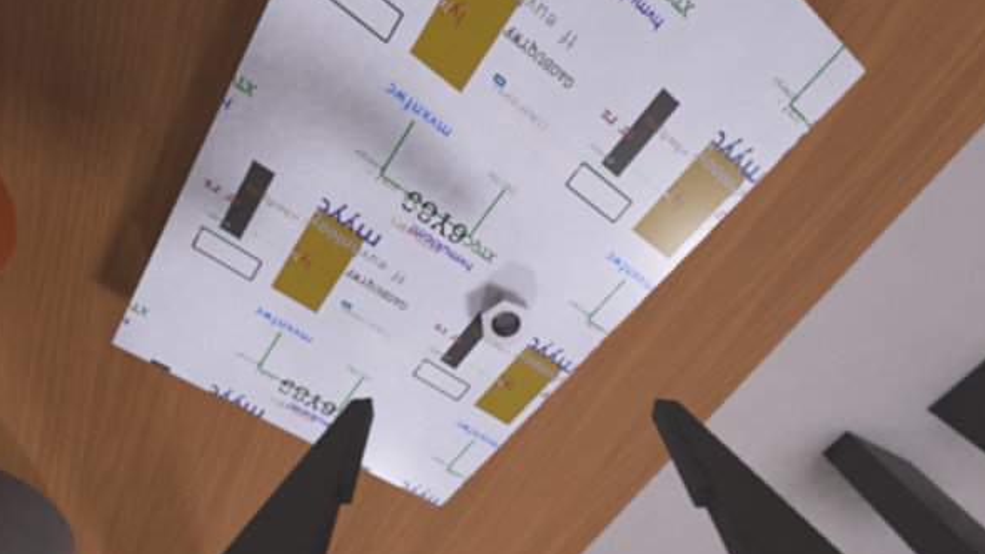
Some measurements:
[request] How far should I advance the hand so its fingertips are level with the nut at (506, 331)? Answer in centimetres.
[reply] ~6.3 cm
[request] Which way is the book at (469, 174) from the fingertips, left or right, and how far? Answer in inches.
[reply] Left: 0.4 in
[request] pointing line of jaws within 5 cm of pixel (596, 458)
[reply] No
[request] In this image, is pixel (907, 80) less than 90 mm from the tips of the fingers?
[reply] No
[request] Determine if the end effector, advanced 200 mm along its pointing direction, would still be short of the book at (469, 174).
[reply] No
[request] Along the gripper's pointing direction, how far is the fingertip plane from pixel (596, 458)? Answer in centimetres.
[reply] ~9.7 cm
